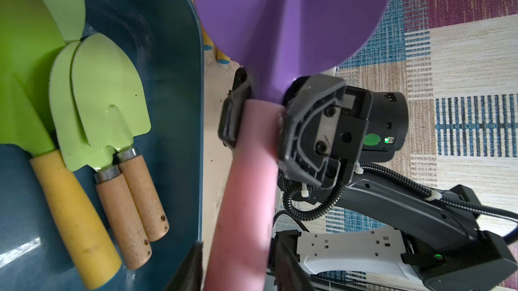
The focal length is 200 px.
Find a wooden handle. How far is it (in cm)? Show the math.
Pixel: (134, 166)
Edge pixels: (130, 159), (161, 237)
Size in pixels = √((161 − 130)² + (237 − 159)²) = 84 px
True size ≈ 7.9 cm
Distance = focal length × true size ÷ size in pixels = 200 × 7.9 ÷ 84 = 18.8 cm
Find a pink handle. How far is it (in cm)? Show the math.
Pixel: (241, 242)
Edge pixels: (222, 201), (273, 211)
Size in pixels = √((273 − 222)² + (211 − 201)²) = 52 px
True size ≈ 2.1 cm
Distance = focal length × true size ÷ size in pixels = 200 × 2.1 ÷ 52 = 8.1 cm
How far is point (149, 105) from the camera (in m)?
0.23
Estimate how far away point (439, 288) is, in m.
0.28
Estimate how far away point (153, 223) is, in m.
0.20
